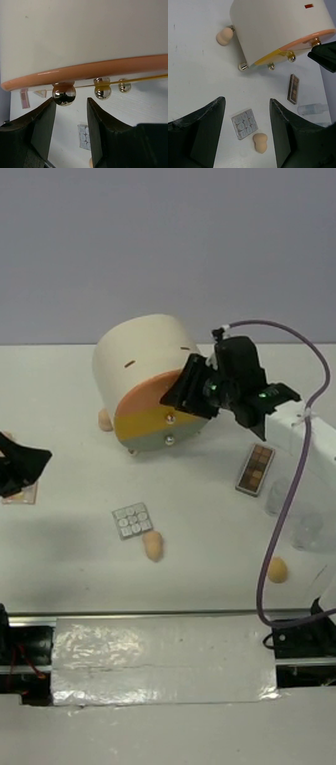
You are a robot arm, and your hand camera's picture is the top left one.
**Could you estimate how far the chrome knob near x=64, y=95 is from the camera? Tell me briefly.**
The camera is 12.0 cm from the chrome knob near x=64, y=95.

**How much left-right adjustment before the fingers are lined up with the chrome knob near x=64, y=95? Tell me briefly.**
Should be 0.5 cm to the left.

